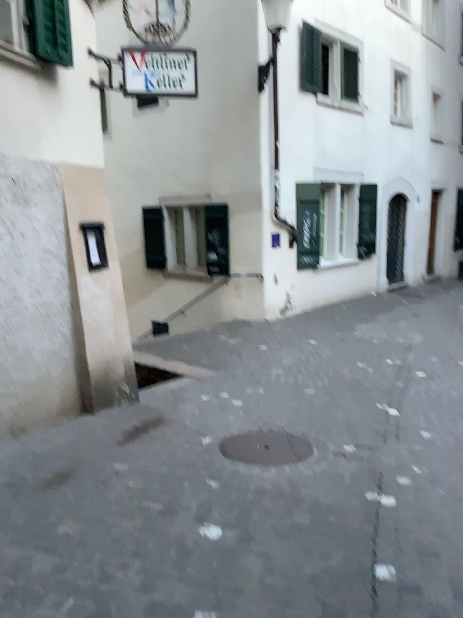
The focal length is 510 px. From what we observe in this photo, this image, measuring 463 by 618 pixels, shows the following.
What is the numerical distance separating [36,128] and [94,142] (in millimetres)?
984

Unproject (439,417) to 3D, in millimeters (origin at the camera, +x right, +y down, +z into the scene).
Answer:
(1886, 1044, 4645)

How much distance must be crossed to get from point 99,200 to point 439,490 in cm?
377

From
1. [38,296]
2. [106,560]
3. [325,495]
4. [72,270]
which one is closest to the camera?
[106,560]

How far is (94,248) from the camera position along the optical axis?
481 cm

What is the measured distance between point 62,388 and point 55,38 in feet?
9.20

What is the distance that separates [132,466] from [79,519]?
77cm

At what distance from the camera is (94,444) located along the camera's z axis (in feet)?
12.5

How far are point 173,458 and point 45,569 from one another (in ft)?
4.73

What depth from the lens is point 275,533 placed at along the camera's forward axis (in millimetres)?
2623

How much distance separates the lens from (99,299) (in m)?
4.84

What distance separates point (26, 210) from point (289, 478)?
272 cm

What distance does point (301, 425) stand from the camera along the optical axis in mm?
4453

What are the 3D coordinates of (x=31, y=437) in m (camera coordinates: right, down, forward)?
(-1.50, 1.01, 3.86)

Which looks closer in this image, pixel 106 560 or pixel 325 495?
pixel 106 560

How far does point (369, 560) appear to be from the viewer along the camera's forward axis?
2.42 metres

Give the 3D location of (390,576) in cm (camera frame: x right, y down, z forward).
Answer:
(72, 123, 230)

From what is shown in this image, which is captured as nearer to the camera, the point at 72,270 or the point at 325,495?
the point at 325,495

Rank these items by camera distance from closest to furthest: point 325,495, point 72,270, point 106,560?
point 106,560 < point 325,495 < point 72,270

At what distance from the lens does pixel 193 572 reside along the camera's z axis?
2238 millimetres

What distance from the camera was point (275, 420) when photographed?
4590 millimetres

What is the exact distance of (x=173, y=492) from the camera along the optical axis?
3.07 m
